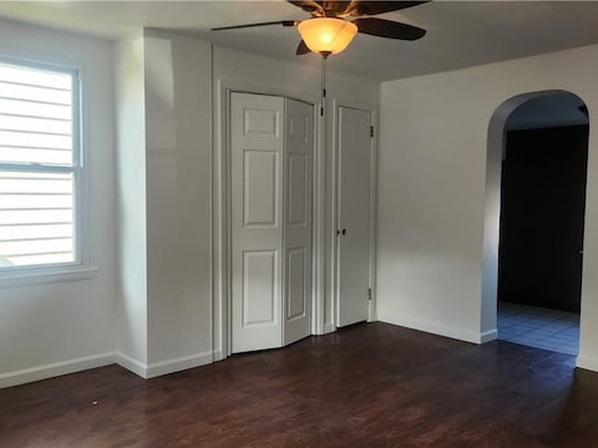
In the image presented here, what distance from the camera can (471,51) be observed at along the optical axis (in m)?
4.13

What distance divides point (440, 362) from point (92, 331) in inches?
102

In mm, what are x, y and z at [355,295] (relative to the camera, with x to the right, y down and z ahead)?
(536, 682, 5231)

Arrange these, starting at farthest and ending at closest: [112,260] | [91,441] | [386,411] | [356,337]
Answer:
[356,337], [112,260], [386,411], [91,441]

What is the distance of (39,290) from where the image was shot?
357 cm

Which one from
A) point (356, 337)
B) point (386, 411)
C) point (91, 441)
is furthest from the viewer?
point (356, 337)

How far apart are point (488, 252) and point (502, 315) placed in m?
1.48

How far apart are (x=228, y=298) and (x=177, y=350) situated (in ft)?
1.83

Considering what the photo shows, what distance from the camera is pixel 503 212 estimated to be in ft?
22.6

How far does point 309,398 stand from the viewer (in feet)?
11.2

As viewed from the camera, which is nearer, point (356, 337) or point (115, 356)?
point (115, 356)

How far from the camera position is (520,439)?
2.94 metres

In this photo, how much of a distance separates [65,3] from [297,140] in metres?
2.06

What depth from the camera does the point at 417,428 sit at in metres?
3.04

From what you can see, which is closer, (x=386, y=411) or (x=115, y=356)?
(x=386, y=411)

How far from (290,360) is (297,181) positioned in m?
1.45

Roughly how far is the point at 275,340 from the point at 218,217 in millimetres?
1144

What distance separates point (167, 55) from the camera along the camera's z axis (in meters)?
3.66

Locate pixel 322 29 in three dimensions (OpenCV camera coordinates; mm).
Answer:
(105, -904, 2541)

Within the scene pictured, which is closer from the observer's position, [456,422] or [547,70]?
[456,422]

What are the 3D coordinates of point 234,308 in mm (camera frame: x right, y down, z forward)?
(-496, 649, 4184)

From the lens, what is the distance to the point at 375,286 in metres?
5.42

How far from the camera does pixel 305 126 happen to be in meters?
4.59
